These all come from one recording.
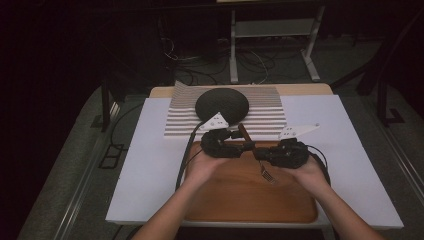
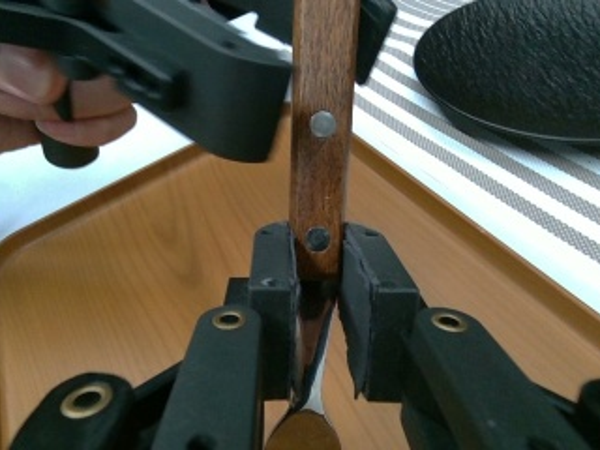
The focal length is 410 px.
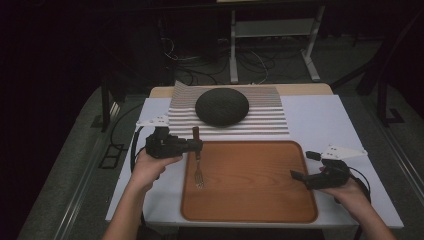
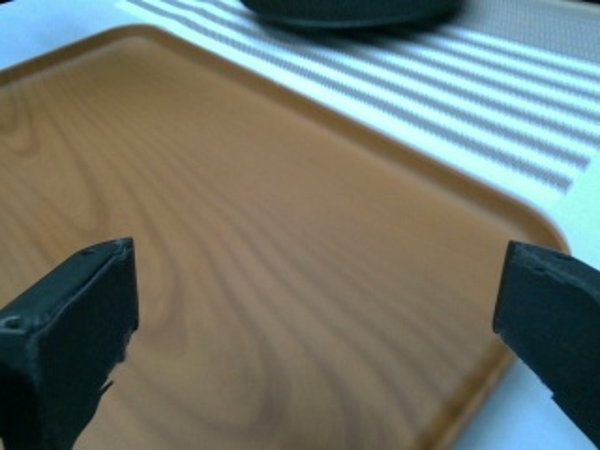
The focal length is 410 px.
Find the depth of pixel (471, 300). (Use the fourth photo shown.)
The camera's distance to pixel (471, 300) comes out to 6.5 in.

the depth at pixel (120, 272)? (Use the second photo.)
Seen from the camera, pixel (120, 272) lies at a depth of 9.9 in.

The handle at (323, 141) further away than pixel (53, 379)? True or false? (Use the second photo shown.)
False.

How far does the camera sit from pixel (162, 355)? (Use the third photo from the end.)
From the lens, pixel (162, 355) is about 8.3 in away.

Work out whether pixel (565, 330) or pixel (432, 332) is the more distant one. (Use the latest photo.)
Comparing pixel (565, 330) with pixel (432, 332), the object at greater depth is pixel (432, 332).

